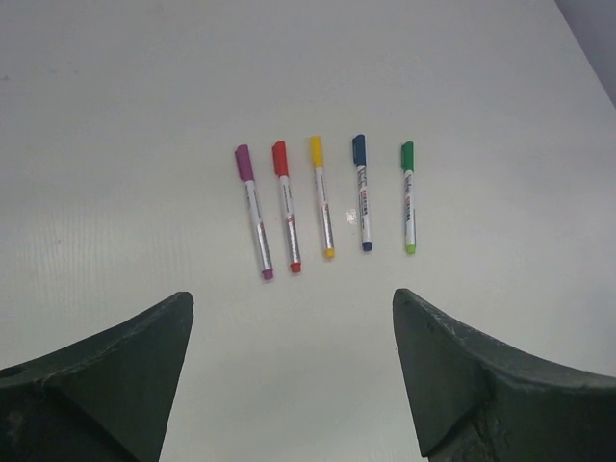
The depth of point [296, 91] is 44 cm.
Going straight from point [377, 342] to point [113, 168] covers 30 cm.
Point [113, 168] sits 34 cm from the camera.
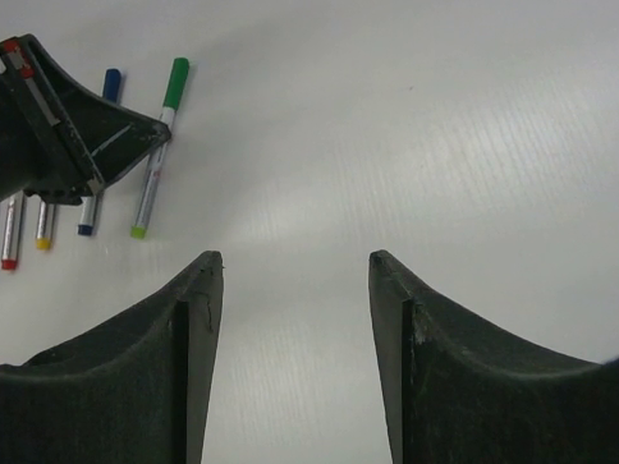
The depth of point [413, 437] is 9 cm.
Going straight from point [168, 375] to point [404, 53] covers 29 cm.
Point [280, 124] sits 35 cm from the camera.
